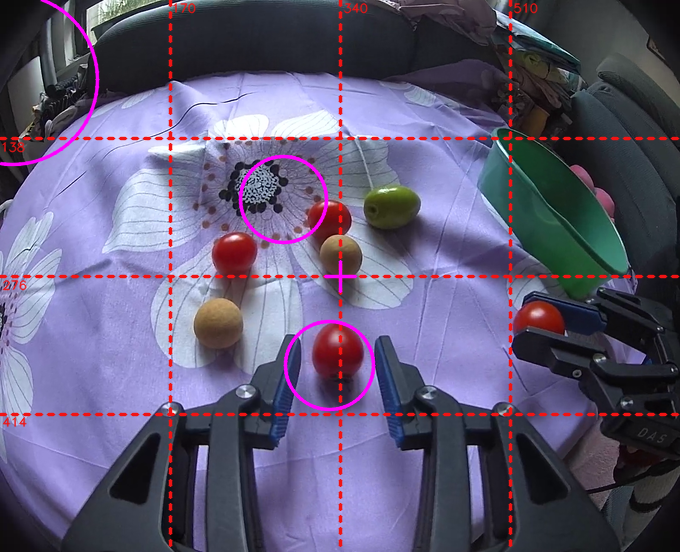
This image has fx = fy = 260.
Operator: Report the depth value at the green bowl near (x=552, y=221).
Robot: 13.6 cm
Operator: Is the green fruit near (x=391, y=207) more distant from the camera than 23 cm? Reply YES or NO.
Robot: NO
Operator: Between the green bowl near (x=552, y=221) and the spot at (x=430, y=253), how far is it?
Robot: 9.9 cm
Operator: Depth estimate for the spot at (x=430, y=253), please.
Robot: 18.4 cm
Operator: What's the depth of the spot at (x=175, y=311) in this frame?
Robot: 12.2 cm
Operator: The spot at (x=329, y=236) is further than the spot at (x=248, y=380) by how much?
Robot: 5.0 cm
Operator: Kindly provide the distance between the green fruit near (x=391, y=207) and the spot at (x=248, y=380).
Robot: 14.0 cm
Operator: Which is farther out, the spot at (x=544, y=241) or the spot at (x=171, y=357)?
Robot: the spot at (x=544, y=241)
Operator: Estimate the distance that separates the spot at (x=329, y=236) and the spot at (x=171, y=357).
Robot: 12.0 cm
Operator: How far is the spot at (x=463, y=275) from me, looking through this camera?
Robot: 17.2 cm
